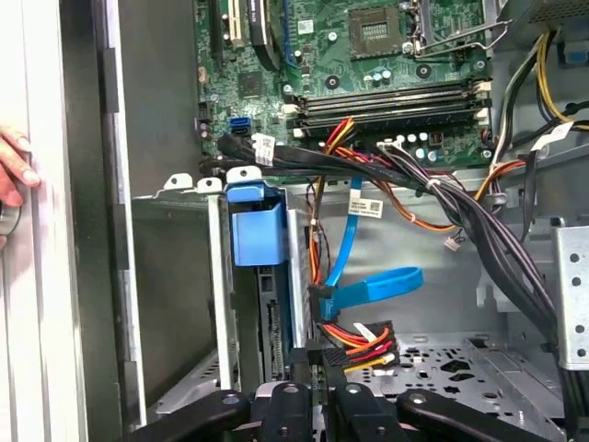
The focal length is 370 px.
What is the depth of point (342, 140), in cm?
24.7
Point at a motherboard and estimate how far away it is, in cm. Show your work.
Position in the image: (289, 68)
Opposite edges: (199, 84), (489, 84)
Size in pixels = 489 - 199 = 290 px
Actual size ≈ 23.9 cm
Depth = focal length * actual size / size in pixels = 370 * 23.9 / 290 = 30.5 cm
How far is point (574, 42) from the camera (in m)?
0.29
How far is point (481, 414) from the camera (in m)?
0.10
